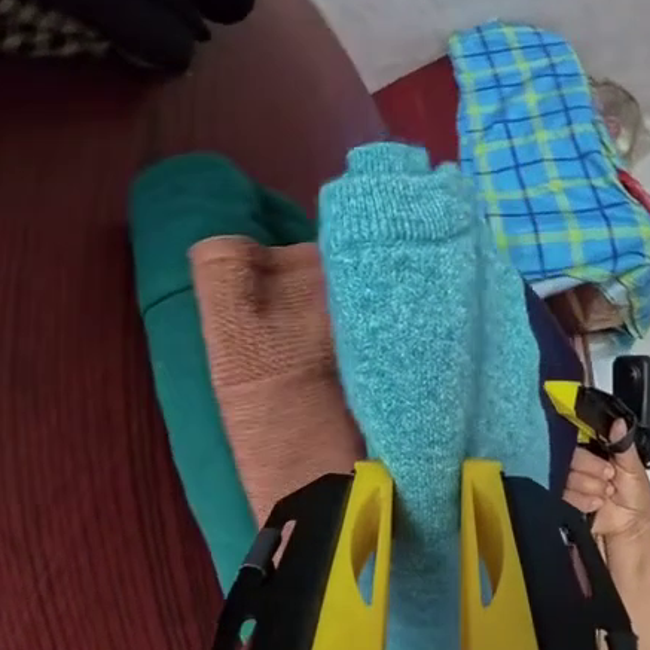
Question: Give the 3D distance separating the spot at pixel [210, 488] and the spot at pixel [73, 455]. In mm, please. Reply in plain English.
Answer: The vector from the spot at pixel [210, 488] to the spot at pixel [73, 455] has a length of 85 mm.

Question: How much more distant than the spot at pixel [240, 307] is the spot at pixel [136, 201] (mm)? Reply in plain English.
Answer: Seen from the camera, the spot at pixel [136, 201] lies further off than the spot at pixel [240, 307] by about 50 mm.

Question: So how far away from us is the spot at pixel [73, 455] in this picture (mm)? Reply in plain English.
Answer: From where the picture was taken, the spot at pixel [73, 455] is about 218 mm away.

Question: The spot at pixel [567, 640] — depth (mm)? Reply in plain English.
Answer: The spot at pixel [567, 640] lies at roughly 50 mm from the camera.

